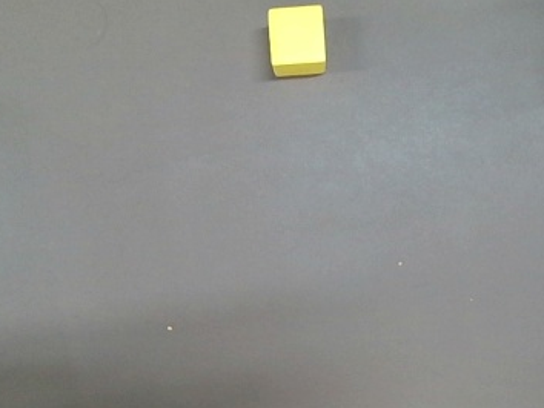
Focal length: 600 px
The camera is separated from the yellow block by 53 centimetres.
Edge to edge, the yellow block spans 5 centimetres.
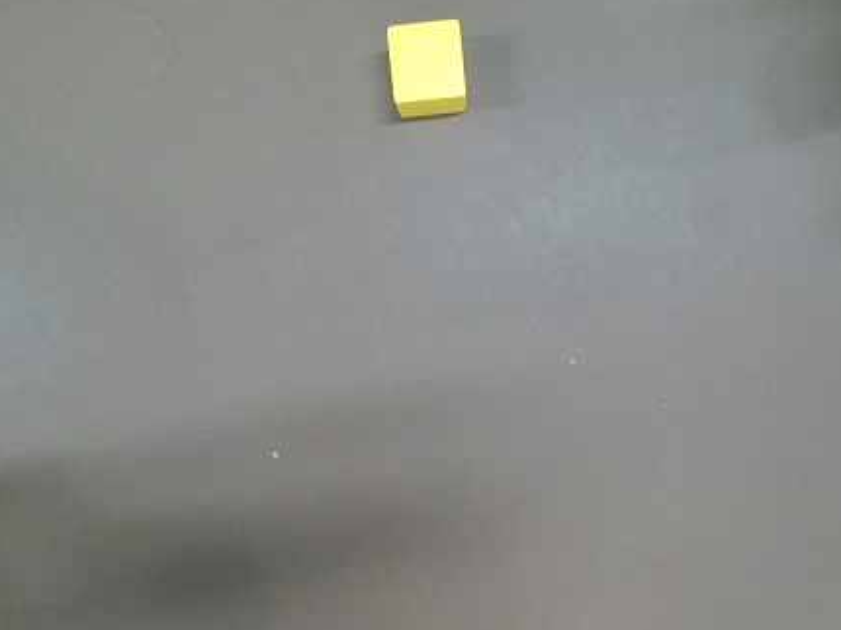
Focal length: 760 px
The camera is separated from the yellow block by 50 centimetres.
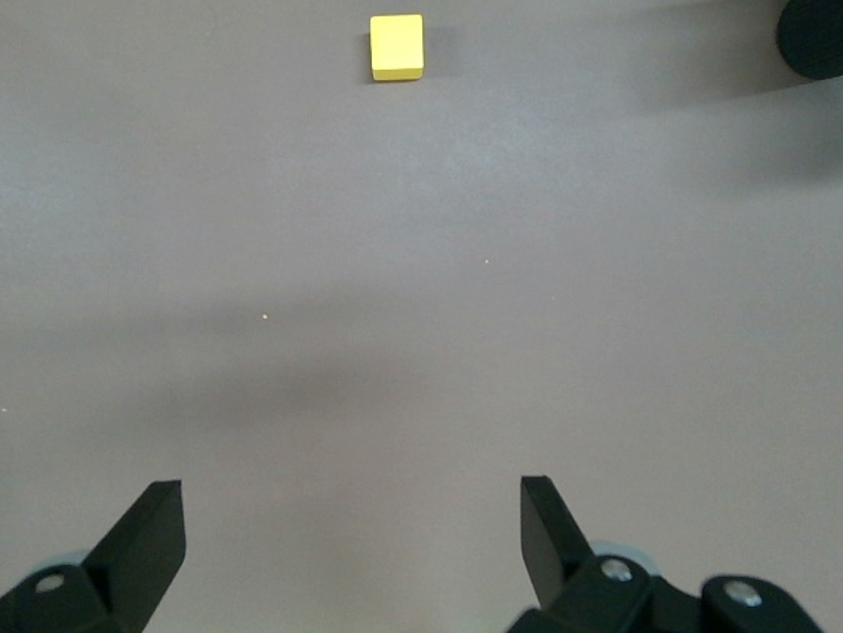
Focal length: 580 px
The camera is separated from the yellow block by 54 centimetres.
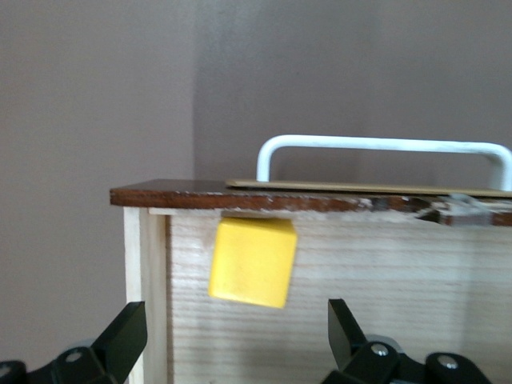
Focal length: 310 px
The camera is separated from the yellow block by 18 centimetres.
